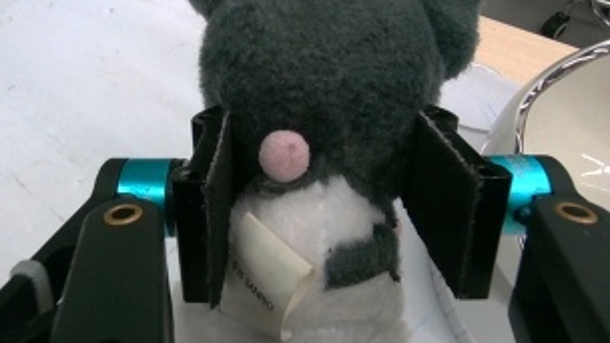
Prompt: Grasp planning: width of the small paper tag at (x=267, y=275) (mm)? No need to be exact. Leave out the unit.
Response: 16

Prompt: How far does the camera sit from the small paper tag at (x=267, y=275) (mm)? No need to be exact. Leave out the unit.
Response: 80

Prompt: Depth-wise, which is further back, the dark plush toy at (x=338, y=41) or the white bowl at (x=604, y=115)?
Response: white bowl

